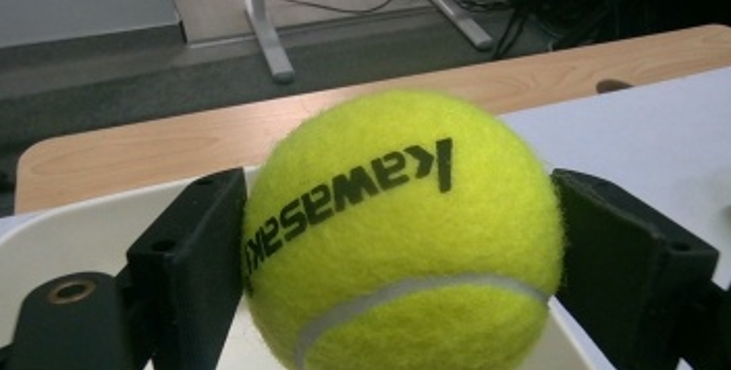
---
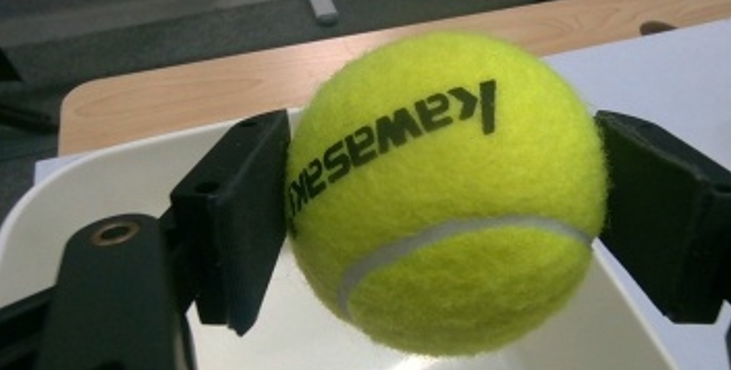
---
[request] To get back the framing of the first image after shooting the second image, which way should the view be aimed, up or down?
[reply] Up.
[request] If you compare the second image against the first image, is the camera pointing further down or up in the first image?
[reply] Up.
